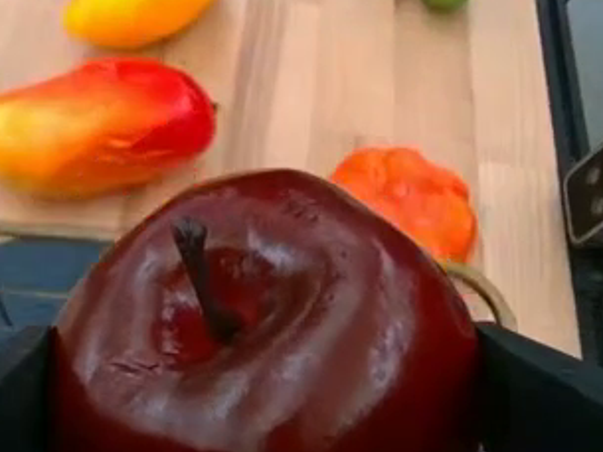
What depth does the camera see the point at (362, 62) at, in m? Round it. 0.40
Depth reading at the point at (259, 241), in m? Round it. 0.10
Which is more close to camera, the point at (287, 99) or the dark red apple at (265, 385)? dark red apple at (265, 385)
